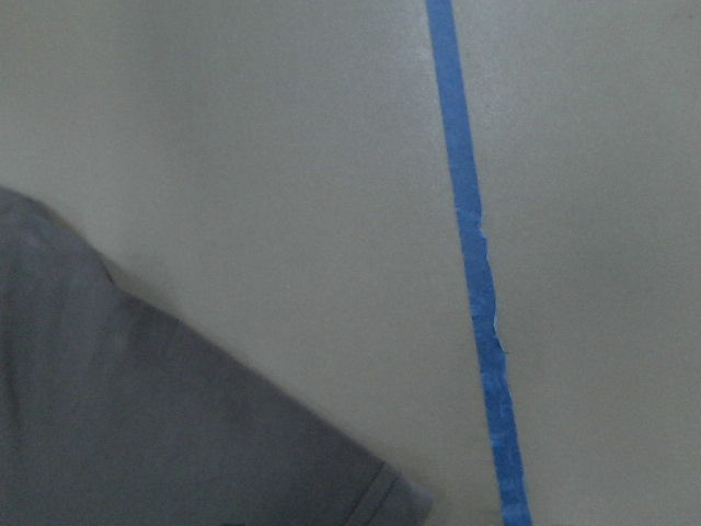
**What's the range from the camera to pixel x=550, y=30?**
204 mm

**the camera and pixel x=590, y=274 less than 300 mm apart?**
yes

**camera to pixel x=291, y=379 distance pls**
205 mm

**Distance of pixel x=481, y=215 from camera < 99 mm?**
no

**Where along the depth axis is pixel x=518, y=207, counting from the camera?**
199 mm

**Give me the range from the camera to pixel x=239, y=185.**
214 mm

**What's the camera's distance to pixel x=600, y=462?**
187 mm

